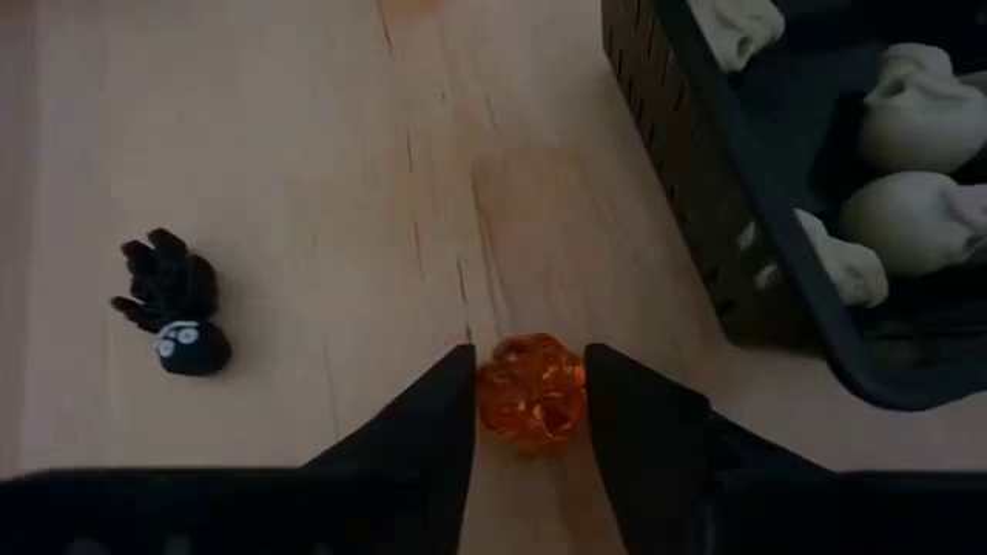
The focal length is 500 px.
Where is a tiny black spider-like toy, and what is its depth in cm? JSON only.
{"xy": [173, 276], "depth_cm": 11.0}
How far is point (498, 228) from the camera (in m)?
0.12
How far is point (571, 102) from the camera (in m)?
0.13
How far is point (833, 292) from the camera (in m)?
0.06
